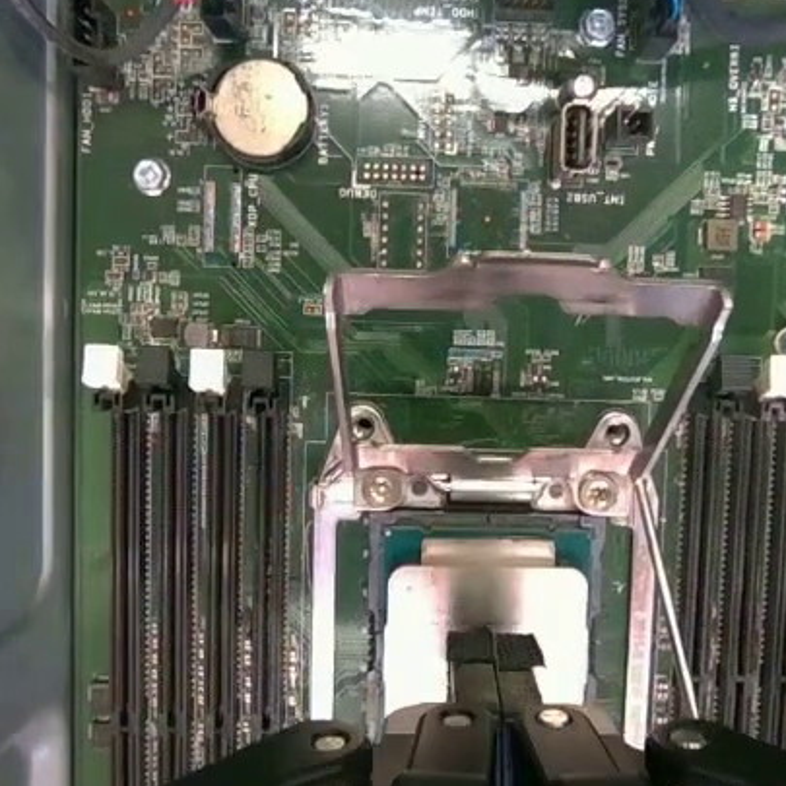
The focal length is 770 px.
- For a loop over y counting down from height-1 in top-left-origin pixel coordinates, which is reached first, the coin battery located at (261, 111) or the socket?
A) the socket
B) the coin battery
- A) the socket
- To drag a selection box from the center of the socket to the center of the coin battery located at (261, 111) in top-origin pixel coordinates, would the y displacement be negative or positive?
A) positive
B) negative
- B) negative
